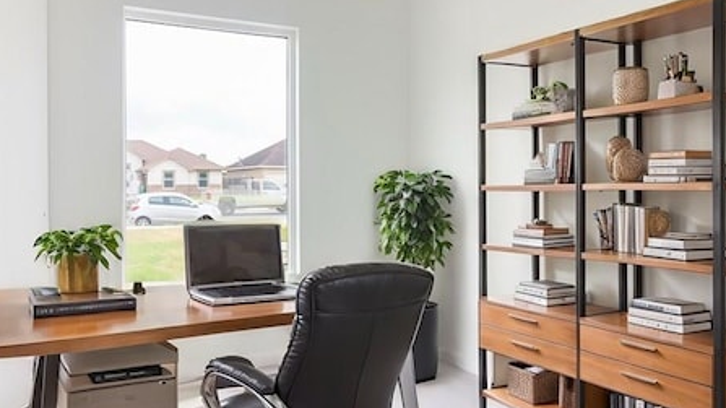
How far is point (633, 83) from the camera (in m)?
2.773
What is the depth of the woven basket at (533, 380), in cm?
325.6
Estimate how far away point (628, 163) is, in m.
2.805
